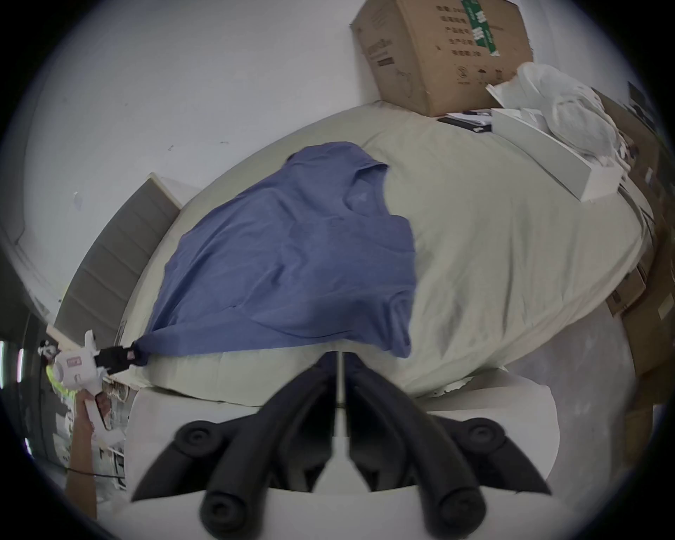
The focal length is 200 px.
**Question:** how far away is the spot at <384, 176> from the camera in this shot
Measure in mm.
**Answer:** Somewhere near 317 mm.

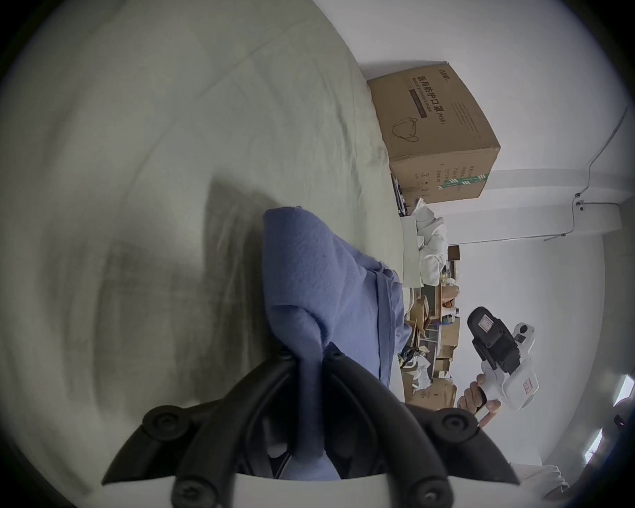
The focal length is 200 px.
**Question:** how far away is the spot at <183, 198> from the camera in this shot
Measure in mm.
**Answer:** Somewhere near 73 mm.

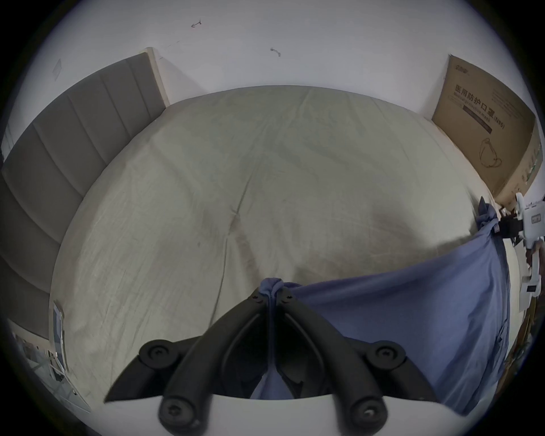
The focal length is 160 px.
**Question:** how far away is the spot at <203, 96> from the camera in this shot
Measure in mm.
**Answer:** Somewhere near 566 mm.

